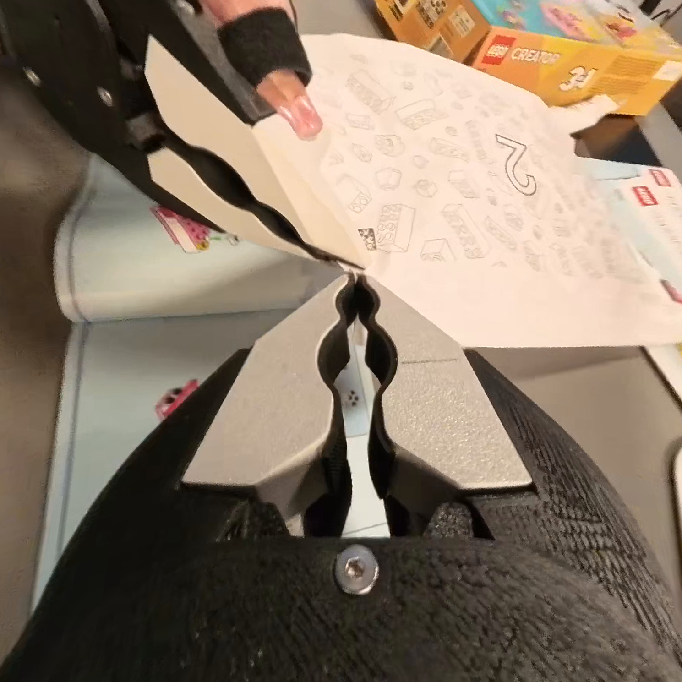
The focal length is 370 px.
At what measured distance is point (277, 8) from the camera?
124mm

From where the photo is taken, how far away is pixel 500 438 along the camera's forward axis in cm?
7.3

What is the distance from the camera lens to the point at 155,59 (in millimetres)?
115

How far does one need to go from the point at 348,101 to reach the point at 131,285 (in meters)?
0.140

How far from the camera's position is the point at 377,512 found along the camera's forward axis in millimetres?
157

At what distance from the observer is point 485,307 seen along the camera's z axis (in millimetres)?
169

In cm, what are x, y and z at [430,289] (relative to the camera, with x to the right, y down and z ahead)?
(4.1, -2.4, 16.3)

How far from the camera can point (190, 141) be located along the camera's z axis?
0.437ft

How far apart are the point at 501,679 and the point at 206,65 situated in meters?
0.150

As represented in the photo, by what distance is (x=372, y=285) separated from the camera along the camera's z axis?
12.3 cm

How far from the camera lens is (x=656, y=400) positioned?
21.0 cm

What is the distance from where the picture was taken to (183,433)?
78 millimetres

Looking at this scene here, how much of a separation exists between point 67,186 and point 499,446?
9.24 inches

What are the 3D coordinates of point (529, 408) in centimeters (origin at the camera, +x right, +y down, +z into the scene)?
(4.0, 1.4, 7.8)

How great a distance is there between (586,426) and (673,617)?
0.554ft

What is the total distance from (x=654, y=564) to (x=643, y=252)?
0.974ft

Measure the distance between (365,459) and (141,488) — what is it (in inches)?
4.31

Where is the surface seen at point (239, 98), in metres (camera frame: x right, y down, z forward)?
(-0.032, -0.077, 0.112)
